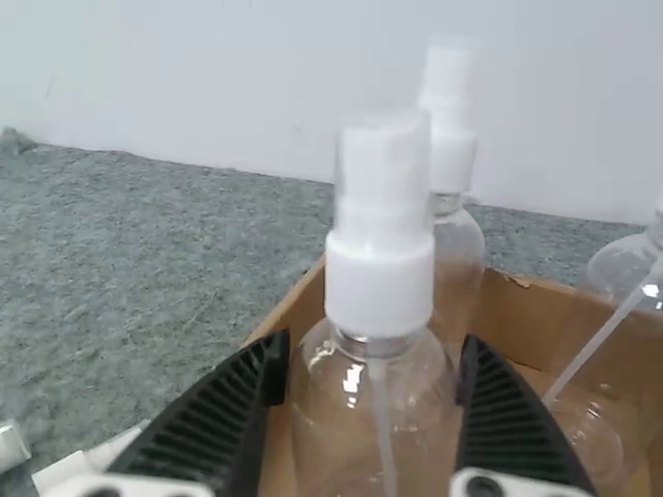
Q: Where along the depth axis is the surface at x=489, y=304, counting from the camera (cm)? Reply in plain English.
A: 22.4 cm.
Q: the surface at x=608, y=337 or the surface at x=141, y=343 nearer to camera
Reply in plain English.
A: The surface at x=608, y=337, by the look of it.
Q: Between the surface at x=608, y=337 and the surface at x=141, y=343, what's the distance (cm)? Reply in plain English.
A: The distance is about 21.1 cm.
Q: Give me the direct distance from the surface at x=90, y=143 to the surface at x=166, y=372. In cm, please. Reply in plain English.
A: Roughly 29.9 cm in a straight line.
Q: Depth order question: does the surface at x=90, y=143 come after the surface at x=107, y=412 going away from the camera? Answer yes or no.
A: yes
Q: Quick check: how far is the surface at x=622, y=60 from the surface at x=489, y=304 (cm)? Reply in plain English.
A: That's roughly 18.9 cm.
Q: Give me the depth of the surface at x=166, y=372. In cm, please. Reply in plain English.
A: Its depth is about 22.6 cm.
